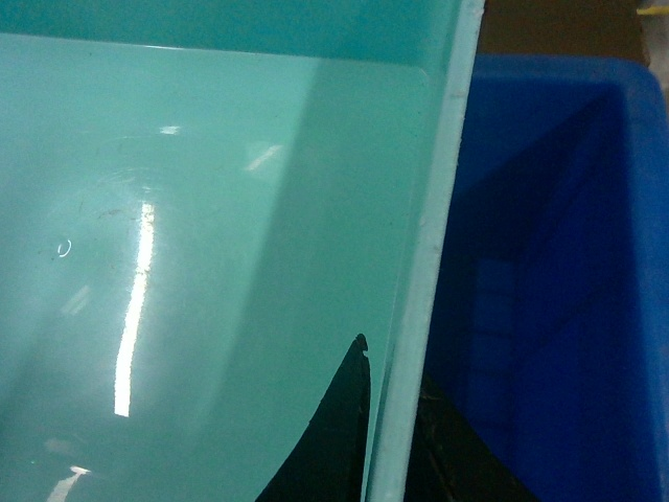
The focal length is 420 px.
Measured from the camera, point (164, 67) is 7.5 inches away.
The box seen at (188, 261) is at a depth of 6.6 inches.
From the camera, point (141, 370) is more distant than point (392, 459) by 3.5 inches.
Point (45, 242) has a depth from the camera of 6.9 inches.
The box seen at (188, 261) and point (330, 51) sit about 4.2 inches from each other.
